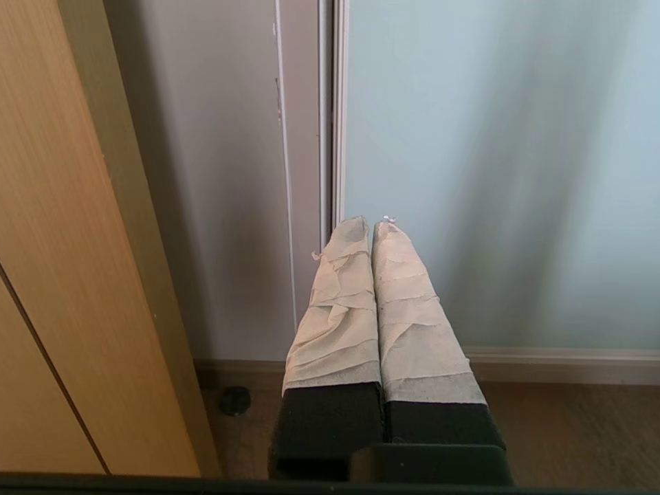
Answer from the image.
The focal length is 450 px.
> I want to know how far the tan wooden panel at column 6, row 227 is from the camera.
a) 1613 millimetres
b) 370 millimetres
c) 772 millimetres
b
> From the camera, how far is point column 213, row 79?
a) 580 millimetres
b) 398 millimetres
a
> Can you tell how far point column 115, row 381 is from the camera?
a) 730 millimetres
b) 472 millimetres
b
> Nearer to camera: point column 369, row 84, or point column 55, row 300?
a) point column 369, row 84
b) point column 55, row 300
b
> Does point column 123, row 391 or point column 225, row 109 sit farther from the camera?
a) point column 123, row 391
b) point column 225, row 109
b
> Please tell me the depth of point column 62, row 84 as seen from the camera.
a) 278 millimetres
b) 581 millimetres
a
